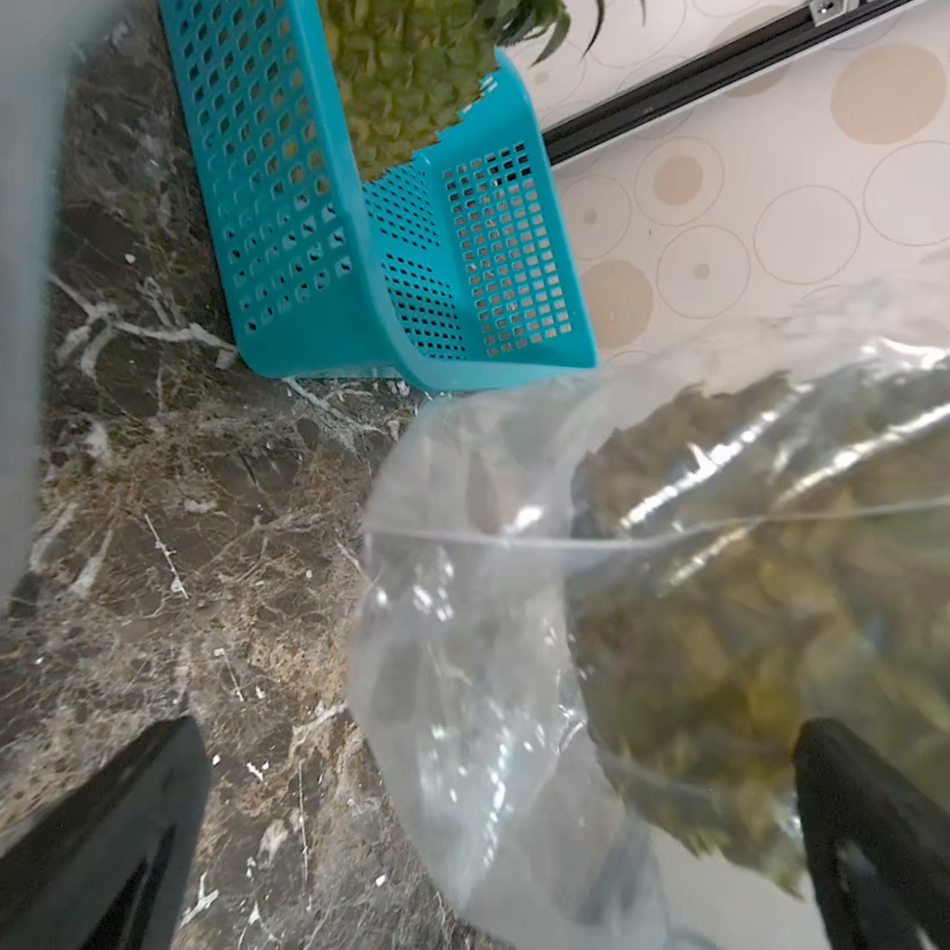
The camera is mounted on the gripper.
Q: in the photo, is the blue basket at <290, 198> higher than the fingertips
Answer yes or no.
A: yes
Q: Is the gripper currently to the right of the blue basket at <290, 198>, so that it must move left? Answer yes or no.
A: yes
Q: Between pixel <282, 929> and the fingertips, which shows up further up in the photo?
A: the fingertips
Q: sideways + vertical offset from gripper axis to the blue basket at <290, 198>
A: left by 0.083 metres / up by 0.048 metres
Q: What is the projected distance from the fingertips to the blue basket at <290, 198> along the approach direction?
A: 0.198 metres
